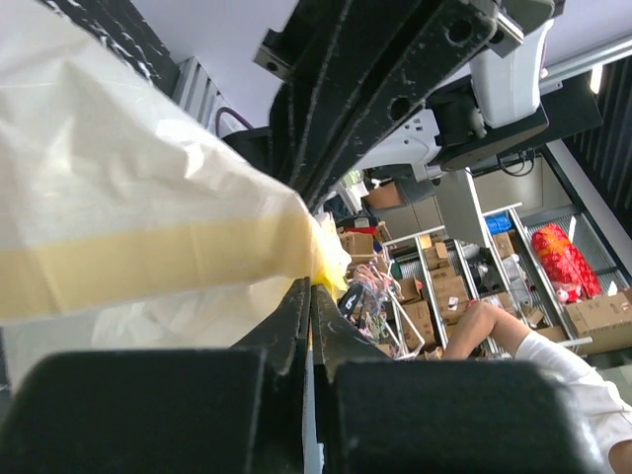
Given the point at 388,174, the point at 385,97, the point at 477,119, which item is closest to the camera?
the point at 385,97

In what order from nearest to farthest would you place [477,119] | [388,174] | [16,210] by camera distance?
1. [16,210]
2. [477,119]
3. [388,174]

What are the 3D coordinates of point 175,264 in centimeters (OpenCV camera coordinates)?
(-5.2, 0.9, 14.2)

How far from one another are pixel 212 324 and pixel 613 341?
13.444 ft

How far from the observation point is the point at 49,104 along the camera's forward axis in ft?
0.369

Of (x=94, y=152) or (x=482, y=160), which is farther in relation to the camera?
(x=482, y=160)

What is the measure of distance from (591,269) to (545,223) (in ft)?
2.368

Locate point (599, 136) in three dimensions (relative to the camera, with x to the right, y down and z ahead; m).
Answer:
(2.764, -1.017, 3.724)

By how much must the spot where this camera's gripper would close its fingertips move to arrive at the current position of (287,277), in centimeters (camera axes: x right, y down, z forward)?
(-1.0, -0.5, 0.0)

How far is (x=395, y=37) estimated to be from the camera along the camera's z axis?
0.139 m

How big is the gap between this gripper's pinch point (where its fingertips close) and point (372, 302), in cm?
308.0

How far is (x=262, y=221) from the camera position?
0.466ft

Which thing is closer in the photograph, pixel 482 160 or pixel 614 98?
pixel 482 160

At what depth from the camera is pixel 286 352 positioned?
0.080 meters

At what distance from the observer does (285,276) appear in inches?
5.85

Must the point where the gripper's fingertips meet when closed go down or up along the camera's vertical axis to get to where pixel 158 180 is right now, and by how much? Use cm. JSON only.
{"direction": "up", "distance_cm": 3.9}

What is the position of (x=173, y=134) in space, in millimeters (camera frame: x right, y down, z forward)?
(-48, -35, 127)

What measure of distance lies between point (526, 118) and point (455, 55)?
35.5 cm

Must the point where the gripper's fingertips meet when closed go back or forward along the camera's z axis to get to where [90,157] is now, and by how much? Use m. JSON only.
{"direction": "back", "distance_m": 0.029}

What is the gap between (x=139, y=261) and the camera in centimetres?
13.8

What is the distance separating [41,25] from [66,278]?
0.078 metres

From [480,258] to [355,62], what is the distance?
4.257 metres

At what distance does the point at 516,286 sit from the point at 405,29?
4133 mm

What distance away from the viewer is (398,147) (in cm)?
44.9

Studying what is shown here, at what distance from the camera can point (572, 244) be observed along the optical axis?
362.8cm

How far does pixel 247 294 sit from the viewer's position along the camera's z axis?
0.163 meters

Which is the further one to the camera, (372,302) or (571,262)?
(571,262)
